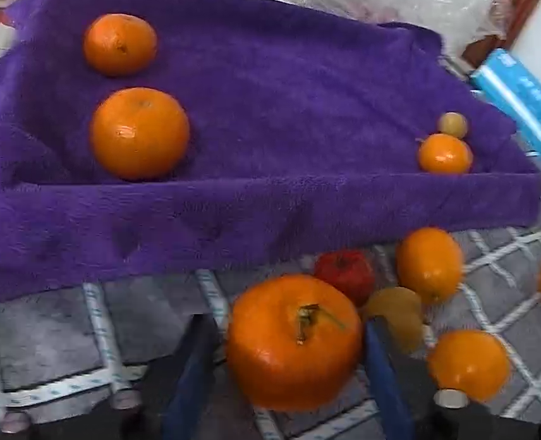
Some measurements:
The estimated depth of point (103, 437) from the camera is 6 cm.
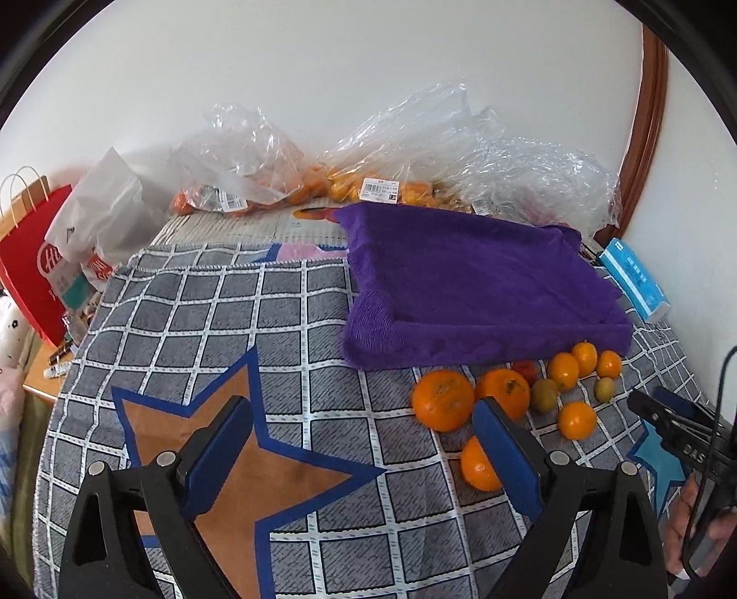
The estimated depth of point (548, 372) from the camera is 21 cm.
